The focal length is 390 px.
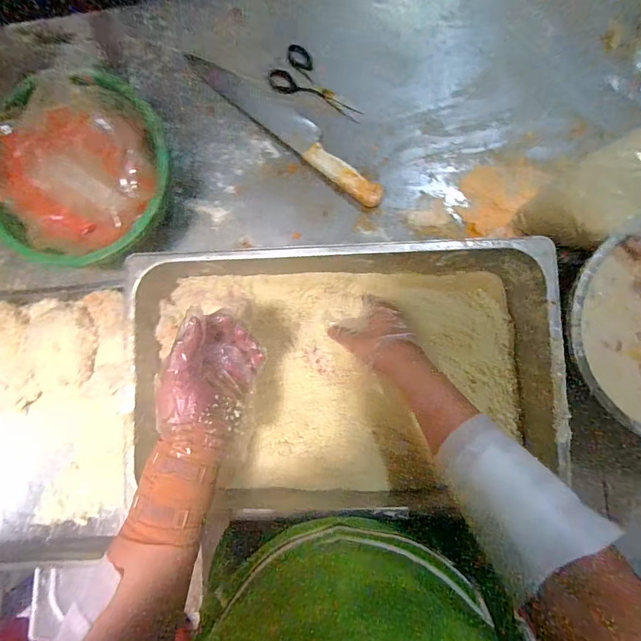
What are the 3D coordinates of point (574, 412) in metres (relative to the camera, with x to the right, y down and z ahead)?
(0.304, 0.110, 0.465)

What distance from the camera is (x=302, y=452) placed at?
52.5 cm

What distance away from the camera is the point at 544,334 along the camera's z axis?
487 mm

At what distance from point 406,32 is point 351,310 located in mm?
461

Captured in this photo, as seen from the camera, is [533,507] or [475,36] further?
[475,36]

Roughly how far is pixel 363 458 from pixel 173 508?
25.5cm

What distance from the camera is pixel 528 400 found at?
510 mm

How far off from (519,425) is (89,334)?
2.036 feet

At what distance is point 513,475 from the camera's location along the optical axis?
337 mm

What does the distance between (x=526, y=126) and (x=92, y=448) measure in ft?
2.75

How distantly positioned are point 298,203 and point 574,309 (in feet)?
1.32

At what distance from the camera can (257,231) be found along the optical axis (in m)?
0.61

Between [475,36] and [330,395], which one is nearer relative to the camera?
[330,395]

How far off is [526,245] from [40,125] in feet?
2.13

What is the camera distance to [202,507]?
14.52 inches

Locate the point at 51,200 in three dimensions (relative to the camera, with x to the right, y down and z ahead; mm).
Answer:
(-379, -168, 547)

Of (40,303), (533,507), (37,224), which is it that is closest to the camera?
(533,507)

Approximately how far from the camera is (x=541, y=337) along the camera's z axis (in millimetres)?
494

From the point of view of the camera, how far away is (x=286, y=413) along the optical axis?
0.54m

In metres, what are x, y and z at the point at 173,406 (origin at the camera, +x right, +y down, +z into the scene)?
(-0.134, 0.078, 0.353)

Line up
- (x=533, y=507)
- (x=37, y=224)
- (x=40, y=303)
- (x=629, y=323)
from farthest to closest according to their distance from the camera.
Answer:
(x=40, y=303), (x=37, y=224), (x=629, y=323), (x=533, y=507)

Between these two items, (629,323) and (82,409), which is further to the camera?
(82,409)

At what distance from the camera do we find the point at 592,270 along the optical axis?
0.47 meters
